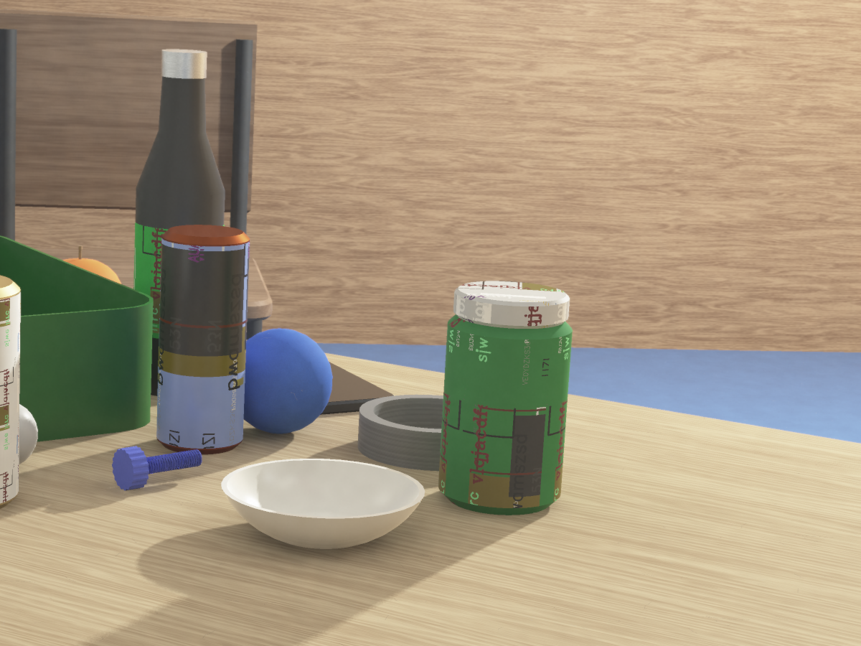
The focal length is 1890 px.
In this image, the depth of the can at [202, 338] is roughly 113.0 centimeters.
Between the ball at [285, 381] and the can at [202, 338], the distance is 6.7 centimeters.
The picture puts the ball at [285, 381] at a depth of 117.0 centimeters.
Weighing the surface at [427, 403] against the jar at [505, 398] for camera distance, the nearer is the jar at [505, 398].
